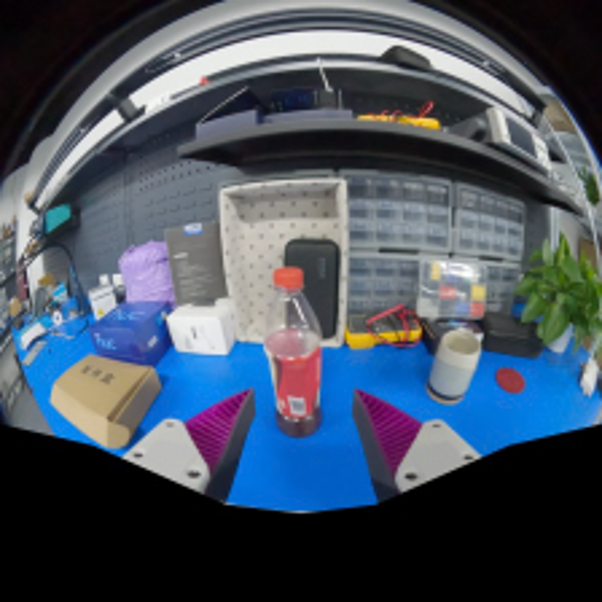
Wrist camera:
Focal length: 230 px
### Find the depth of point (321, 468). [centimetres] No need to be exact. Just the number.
26

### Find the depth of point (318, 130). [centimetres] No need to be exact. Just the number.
36

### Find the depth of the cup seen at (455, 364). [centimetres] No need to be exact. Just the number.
30

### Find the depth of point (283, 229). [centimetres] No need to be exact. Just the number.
52

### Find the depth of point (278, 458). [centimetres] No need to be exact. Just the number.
28

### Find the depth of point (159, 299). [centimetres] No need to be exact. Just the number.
60

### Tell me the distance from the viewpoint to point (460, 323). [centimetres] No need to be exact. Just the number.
48

